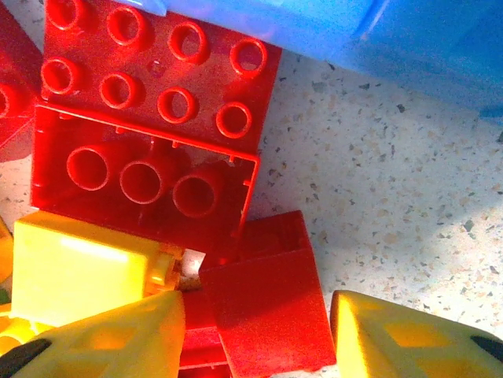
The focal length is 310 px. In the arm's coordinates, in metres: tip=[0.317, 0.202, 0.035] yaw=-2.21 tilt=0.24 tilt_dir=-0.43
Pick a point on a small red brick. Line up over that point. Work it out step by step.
Small red brick: at (259, 331)
Where the gripper would land: (257, 306)
Gap right in the picture ≈ 0.002 m
Gap up in the picture ≈ -0.004 m
Picture right, in the arm's axes = (cos(yaw), sin(yaw)) = (cos(-2.21), sin(-2.21)) = (-0.597, -0.803)
Picture up, in the arm's axes = (-sin(yaw), cos(yaw)) = (0.803, -0.597)
Move = gap right × picture right + gap up × picture up = 0.002 × (-0.597, -0.803) + (-0.004) × (0.803, -0.597) = (-0.004, 0.001) m
Goal = tip + move = (0.317, 0.202) + (-0.004, 0.001) = (0.313, 0.203) m
Length of the move = √((-0.004)² + 0.001²) = 0.004 m
Lined up to begin with (within 0.02 m)? 0.004 < 0.02, so yes
